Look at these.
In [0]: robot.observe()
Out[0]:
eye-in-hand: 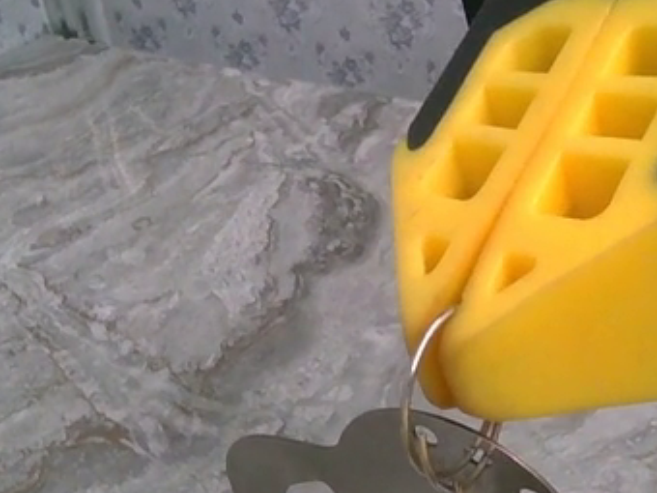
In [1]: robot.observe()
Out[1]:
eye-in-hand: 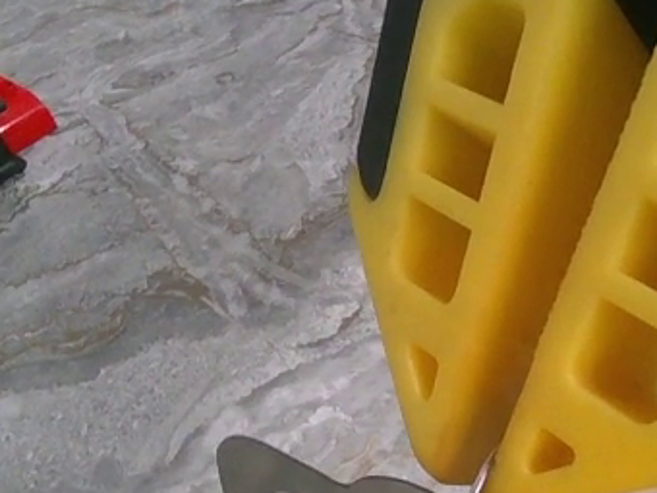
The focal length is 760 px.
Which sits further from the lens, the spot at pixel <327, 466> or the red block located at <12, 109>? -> The red block located at <12, 109>.
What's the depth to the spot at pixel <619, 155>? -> 0.068 meters.
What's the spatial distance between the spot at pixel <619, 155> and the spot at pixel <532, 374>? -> 0.025 meters.
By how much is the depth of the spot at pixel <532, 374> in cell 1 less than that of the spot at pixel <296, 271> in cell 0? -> 0.407 meters.
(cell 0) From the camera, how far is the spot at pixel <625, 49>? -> 0.104 meters.
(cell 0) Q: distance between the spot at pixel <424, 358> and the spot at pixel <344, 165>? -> 0.492 meters.
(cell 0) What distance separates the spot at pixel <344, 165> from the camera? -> 0.583 meters.
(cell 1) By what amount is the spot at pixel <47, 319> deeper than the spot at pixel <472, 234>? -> 0.300 meters.
